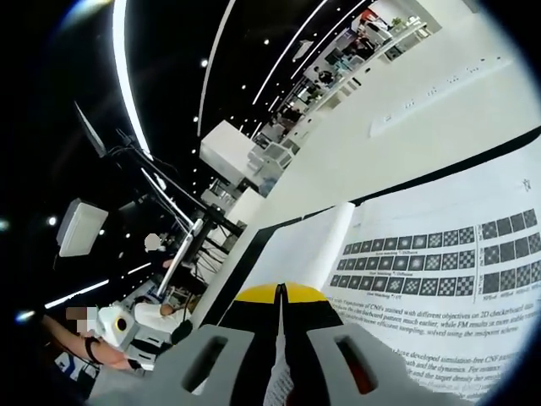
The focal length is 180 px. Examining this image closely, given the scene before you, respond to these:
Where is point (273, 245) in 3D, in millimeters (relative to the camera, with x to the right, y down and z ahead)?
(-7, 57, 256)

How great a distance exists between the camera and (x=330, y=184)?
238mm

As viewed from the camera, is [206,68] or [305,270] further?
[206,68]

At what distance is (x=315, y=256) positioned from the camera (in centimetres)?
14.0

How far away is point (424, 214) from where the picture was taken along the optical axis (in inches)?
2.80

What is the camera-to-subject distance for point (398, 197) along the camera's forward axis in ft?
0.316

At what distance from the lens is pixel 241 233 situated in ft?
2.156

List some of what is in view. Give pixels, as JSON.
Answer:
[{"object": "printed page", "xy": [439, 339]}]

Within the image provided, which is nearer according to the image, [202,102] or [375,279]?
[375,279]

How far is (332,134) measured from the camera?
0.421m

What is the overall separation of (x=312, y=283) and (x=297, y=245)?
0.072 meters

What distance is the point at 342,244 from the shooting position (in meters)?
0.119

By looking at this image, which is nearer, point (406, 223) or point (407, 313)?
point (407, 313)

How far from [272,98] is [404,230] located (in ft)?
19.540

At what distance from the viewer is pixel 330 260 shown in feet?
0.389

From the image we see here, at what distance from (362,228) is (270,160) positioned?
350.9 cm

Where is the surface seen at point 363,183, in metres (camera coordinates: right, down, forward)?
(0.087, -0.023, 0.167)

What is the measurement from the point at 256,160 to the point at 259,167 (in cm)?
19.3
